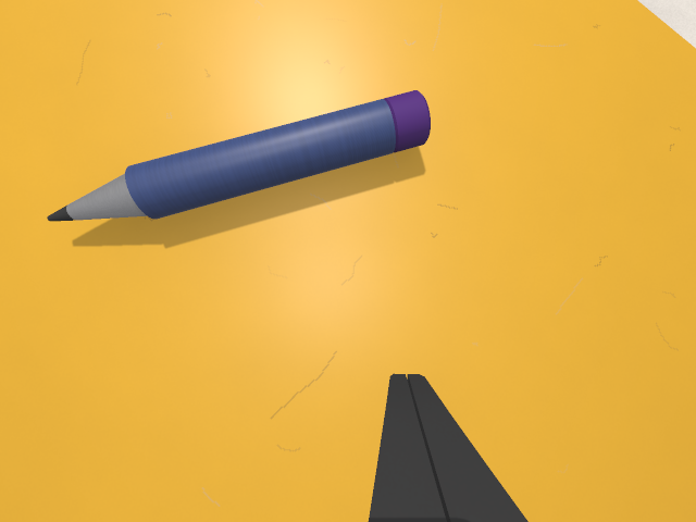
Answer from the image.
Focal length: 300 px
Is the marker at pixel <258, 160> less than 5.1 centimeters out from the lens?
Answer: no
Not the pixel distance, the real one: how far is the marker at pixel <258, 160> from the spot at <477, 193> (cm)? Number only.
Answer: 8.3
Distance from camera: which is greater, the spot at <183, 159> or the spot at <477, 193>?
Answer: spot at <477, 193>
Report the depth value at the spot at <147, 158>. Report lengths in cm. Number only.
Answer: 11.5
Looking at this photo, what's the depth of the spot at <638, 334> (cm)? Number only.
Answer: 11.3
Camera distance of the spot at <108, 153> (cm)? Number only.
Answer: 11.4
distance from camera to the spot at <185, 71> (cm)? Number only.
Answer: 12.0
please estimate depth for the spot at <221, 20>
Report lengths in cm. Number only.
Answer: 12.3
